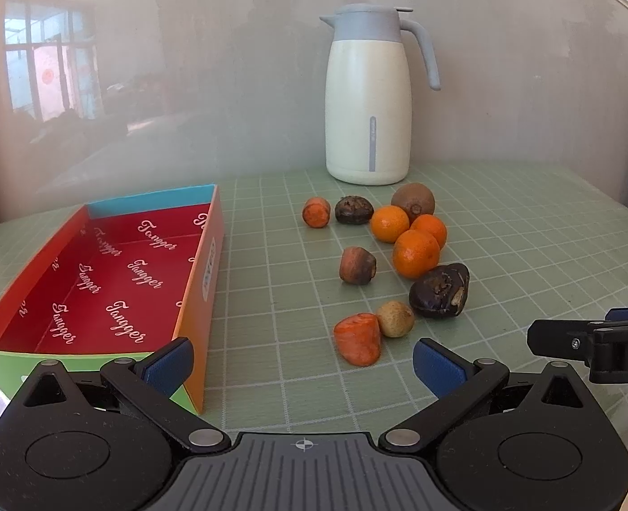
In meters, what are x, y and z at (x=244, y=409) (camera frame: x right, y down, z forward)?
(-0.042, 0.093, 0.185)

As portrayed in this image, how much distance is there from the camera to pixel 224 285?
294 mm

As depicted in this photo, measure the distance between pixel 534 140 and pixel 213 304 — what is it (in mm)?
746

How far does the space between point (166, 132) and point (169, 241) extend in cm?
26.0

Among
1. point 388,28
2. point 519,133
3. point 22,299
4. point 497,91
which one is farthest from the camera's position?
point 519,133

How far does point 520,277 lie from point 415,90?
0.400 m

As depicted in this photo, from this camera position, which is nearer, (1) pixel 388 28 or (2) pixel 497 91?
(1) pixel 388 28

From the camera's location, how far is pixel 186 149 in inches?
20.78

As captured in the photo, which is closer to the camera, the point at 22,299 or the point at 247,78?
the point at 22,299

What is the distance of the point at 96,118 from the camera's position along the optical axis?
0.465 metres

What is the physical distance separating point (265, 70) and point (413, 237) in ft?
1.269

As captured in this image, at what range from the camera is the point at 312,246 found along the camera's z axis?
0.346 metres

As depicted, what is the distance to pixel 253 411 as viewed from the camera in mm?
185

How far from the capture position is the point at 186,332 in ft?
0.574

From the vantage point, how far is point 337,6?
0.445 meters

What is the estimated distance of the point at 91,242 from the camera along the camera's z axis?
0.334 m

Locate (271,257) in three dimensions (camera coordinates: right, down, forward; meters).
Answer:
(-0.042, 0.002, 0.330)

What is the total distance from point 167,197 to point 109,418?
12.75 inches

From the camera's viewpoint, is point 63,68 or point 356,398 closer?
point 356,398

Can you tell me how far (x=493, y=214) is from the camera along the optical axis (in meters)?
0.399

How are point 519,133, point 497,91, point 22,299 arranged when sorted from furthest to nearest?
1. point 519,133
2. point 497,91
3. point 22,299

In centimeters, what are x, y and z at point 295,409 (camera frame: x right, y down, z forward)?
(-1.1, 9.2, 18.7)

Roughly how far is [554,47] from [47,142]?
1.094 metres
